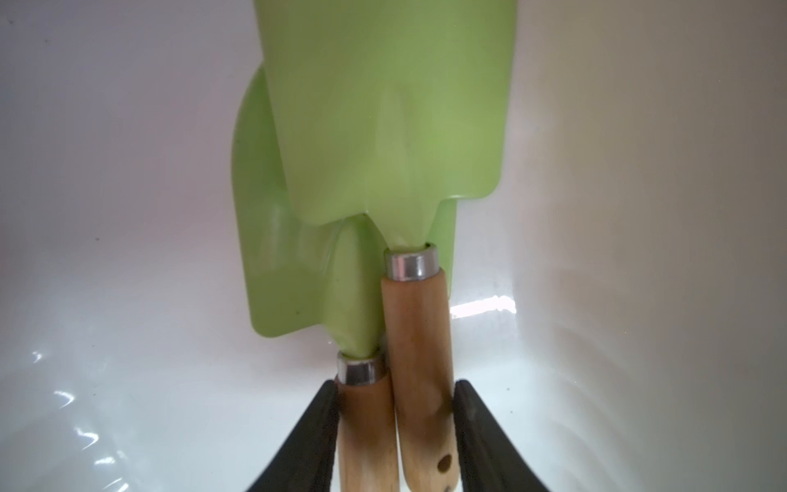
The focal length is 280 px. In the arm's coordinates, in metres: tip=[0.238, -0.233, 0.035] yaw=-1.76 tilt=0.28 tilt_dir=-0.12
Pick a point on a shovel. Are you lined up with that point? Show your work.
Shovel: pixel (389, 77)
Spot straight below the gripper: (394, 397)
Offset right in the picture ≈ -0.001 m
Offset up in the picture ≈ 0.094 m
Picture right, in the arm's axes = (cos(yaw), sin(yaw)) = (cos(-1.76), sin(-1.76)) = (-0.188, -0.982)
Picture up, in the arm's axes = (-sin(yaw), cos(yaw)) = (0.982, -0.188)
Move = offset right × picture right + offset up × picture up = -0.001 × (-0.188, -0.982) + 0.094 × (0.982, -0.188) = (0.092, -0.017) m
Target = tip + move = (0.238, -0.233) + (0.092, -0.017) = (0.330, -0.250) m
Length of the move = √(0.092² + (-0.017)²) = 0.094 m
Lined up (within 0.02 m)? 0.094 ≥ 0.02, so no
